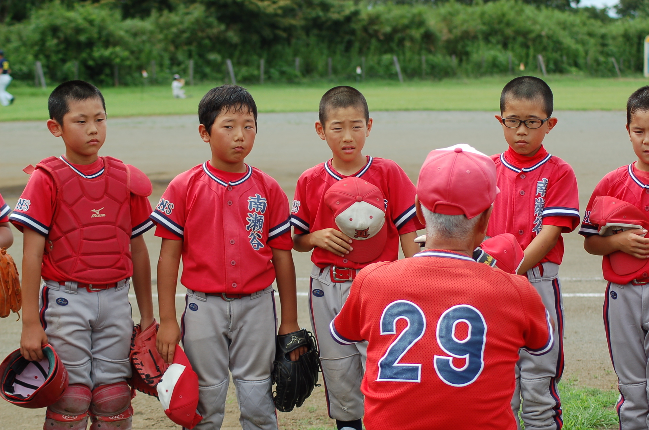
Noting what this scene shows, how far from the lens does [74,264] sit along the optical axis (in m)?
6.14

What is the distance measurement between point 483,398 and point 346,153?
3.02 meters

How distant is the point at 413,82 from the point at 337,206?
244 ft

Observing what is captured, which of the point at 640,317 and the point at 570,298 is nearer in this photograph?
the point at 640,317

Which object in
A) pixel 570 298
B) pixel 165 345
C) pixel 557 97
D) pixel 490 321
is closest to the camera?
pixel 490 321

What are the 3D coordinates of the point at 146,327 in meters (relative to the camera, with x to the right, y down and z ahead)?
(-0.91, 0.57, 6.43)

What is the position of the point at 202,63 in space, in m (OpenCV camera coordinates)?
(-7.72, -9.64, 80.00)

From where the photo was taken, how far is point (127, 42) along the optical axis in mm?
73937

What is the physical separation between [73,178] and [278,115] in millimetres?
37176

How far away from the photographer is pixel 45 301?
6176 mm

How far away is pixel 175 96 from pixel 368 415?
55039 mm

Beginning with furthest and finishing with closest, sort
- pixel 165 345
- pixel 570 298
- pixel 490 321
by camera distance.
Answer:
pixel 570 298
pixel 165 345
pixel 490 321

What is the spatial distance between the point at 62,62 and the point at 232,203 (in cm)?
6681

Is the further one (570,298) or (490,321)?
(570,298)

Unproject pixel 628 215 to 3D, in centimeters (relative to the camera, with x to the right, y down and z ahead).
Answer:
(152, 0, 630)

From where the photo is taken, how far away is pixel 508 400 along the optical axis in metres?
3.94

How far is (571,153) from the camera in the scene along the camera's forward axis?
88.2 feet

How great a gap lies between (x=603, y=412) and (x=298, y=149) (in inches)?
883

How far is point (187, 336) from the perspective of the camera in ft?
20.2

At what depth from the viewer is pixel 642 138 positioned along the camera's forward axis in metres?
6.42

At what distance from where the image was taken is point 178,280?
40.1 feet

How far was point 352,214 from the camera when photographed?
615 cm

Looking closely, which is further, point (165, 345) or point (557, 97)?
point (557, 97)
